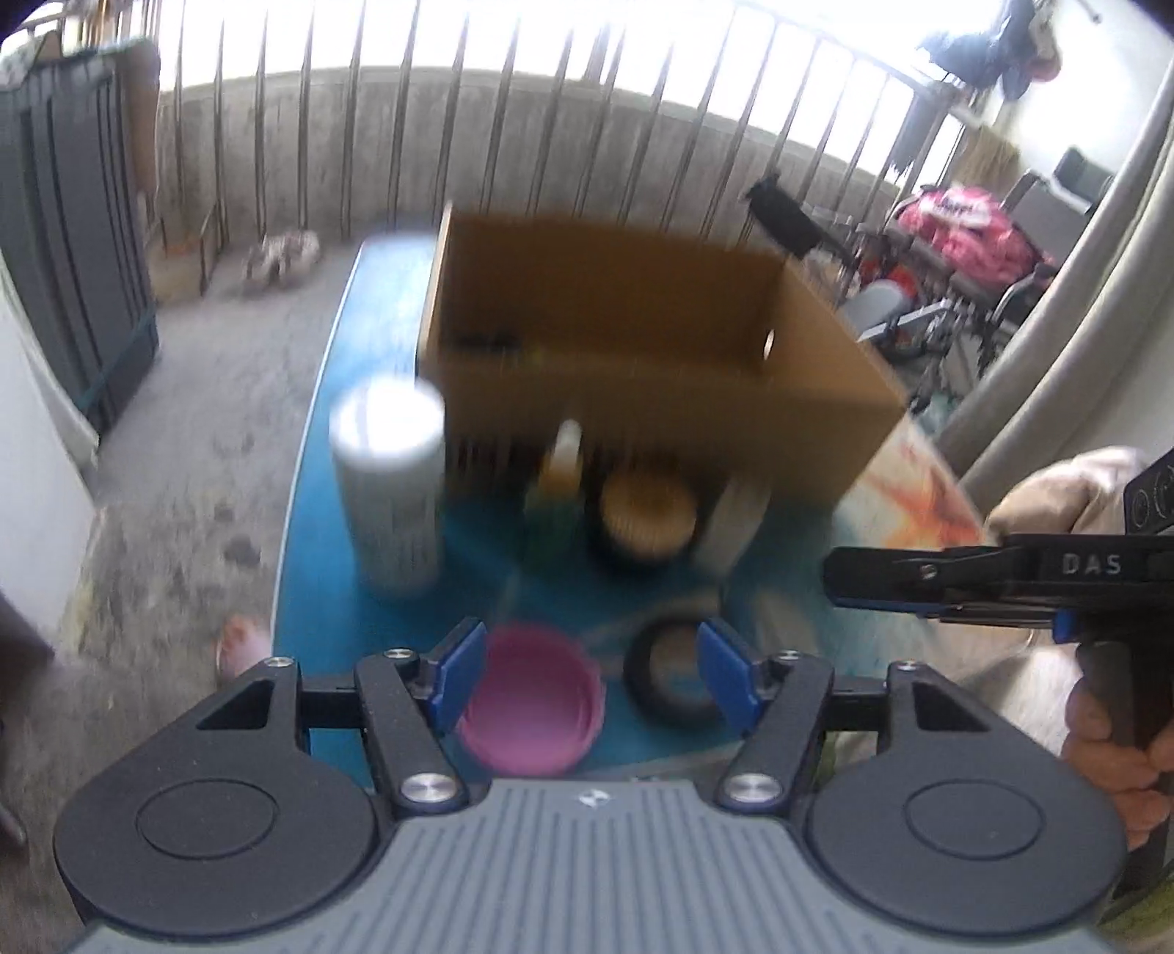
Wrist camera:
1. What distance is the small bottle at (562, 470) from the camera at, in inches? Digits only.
10.1
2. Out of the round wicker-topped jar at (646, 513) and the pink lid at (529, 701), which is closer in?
pink lid
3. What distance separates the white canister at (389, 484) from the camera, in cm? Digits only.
20.4
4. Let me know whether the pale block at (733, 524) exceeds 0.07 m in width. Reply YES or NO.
NO
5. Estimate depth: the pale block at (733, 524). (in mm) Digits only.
307
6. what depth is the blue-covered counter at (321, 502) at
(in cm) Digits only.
29.1
